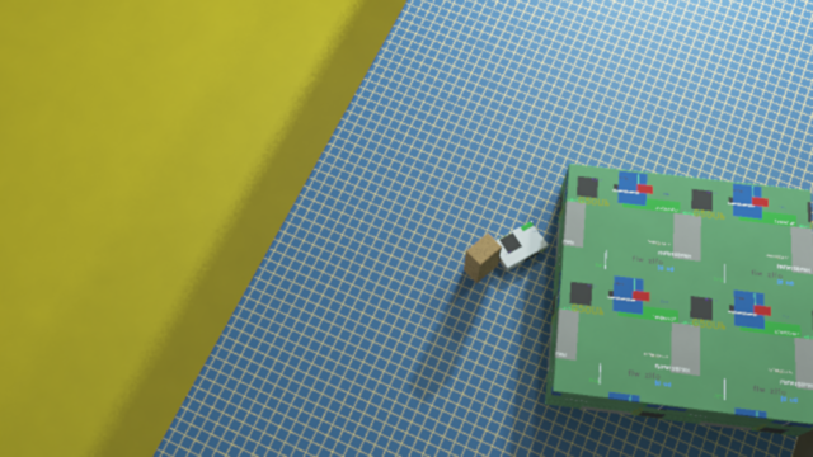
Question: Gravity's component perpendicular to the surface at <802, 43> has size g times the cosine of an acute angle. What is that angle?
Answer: 0 degrees.

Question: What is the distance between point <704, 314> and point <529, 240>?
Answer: 19cm.

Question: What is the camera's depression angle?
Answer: 67 degrees.

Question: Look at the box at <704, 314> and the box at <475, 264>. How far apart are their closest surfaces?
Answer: 6cm.

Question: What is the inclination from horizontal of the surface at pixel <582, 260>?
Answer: 0 degrees.

